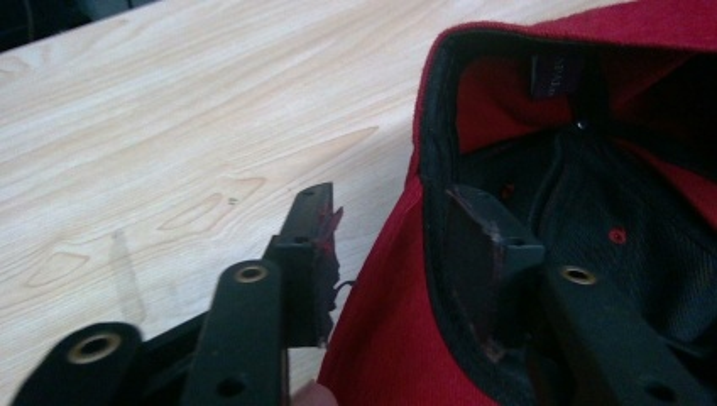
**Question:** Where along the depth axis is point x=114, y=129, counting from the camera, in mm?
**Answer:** about 230 millimetres

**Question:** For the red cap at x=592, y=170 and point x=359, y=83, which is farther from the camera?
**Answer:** point x=359, y=83

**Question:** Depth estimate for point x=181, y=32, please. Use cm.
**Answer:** about 27 centimetres

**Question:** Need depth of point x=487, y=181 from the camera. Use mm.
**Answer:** about 186 millimetres

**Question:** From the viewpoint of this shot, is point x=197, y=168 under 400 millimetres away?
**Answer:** yes

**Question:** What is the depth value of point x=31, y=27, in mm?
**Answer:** about 1059 millimetres

